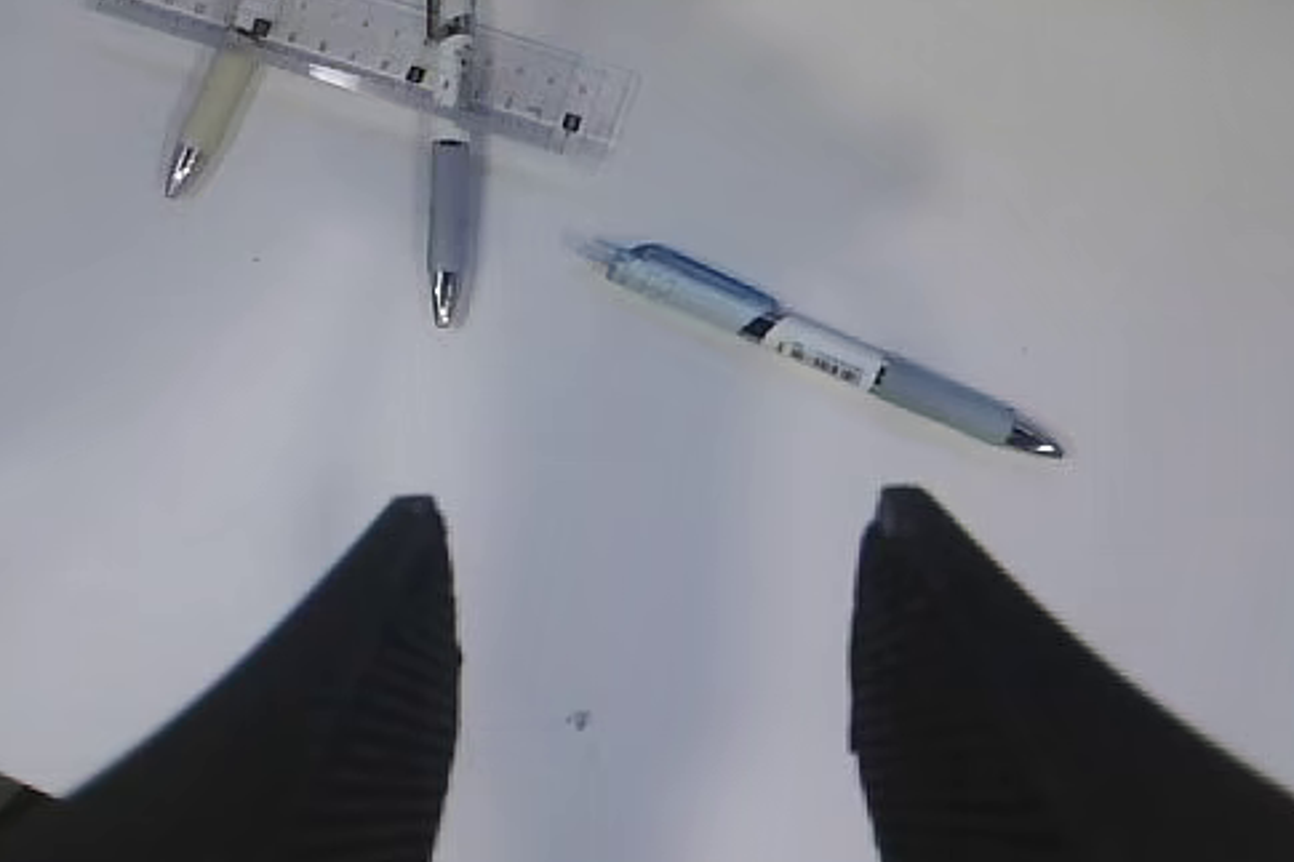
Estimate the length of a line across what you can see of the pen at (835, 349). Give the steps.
Real size ≈ 14.7 cm
Edges: (590, 243), (1060, 447)
Apparent size = √((1060 − 590)² + (447 − 243)²) = 512 px
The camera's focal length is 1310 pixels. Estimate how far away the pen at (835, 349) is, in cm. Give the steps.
Depth = focal length × real size / apparent size = 1310 × 14.7 / 512 = 37.6 cm
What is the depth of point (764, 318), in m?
0.375
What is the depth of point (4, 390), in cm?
39.0
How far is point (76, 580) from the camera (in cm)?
37.9
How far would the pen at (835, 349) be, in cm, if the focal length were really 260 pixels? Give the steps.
Depth = focal length × real size / apparent size = 260 × 14.7 / 512 = 7.5 cm
